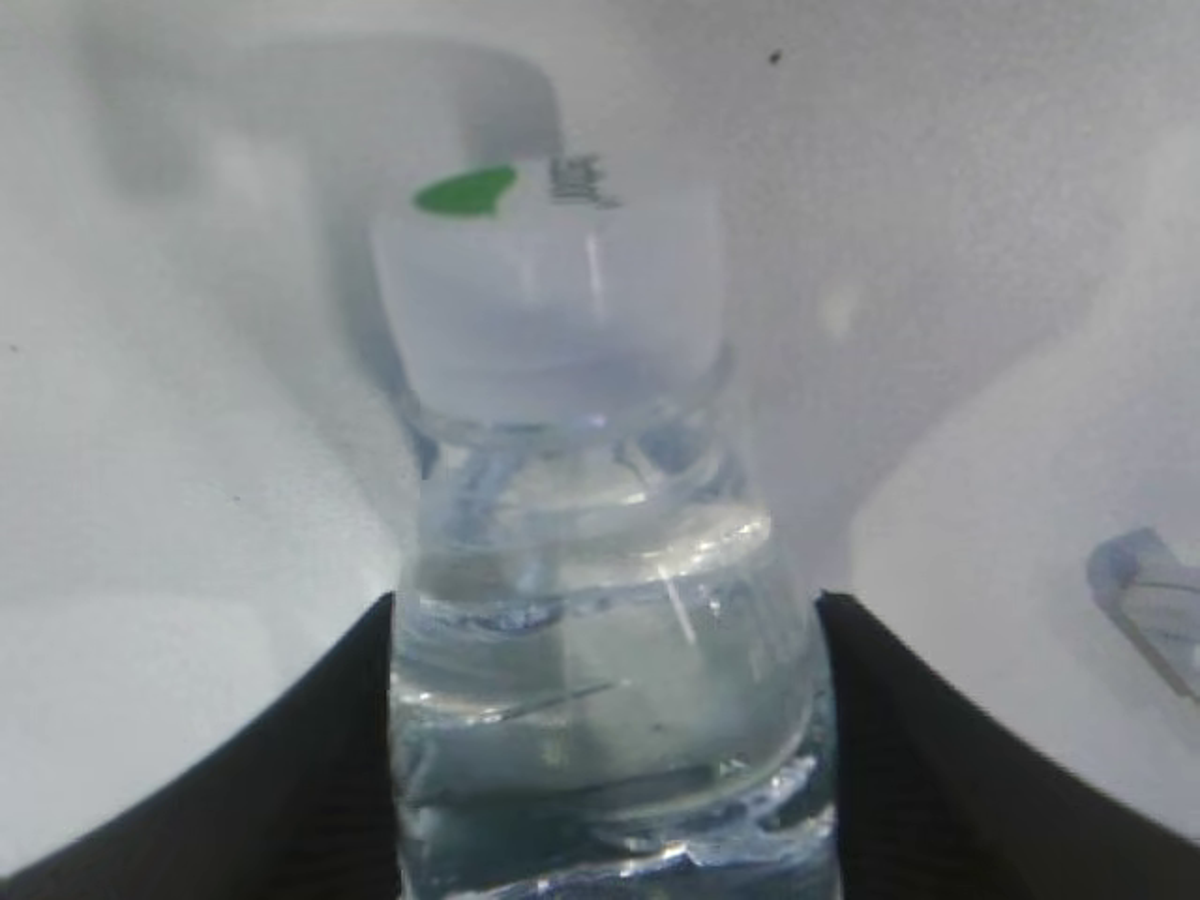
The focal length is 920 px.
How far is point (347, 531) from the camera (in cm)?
13.7
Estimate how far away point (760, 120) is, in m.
0.112
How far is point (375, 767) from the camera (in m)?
0.091
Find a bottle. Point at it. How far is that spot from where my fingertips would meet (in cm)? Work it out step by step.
Where the fingertips would meet: at (617, 662), depth ≈ 12.0 cm
Bottle: at (614, 704), depth ≈ 10.2 cm
Forward = object depth - fingertip depth = 10.2 - 12.0 = -1.8 cm
Right of the fingertips ≈ -0.1 cm
Down from the fingertips ≈ 0.0 cm
Total distance = √(forward² + right² + down²) = √((-1.8)² + (-0.1)² + 0.0²) = 1.8 cm
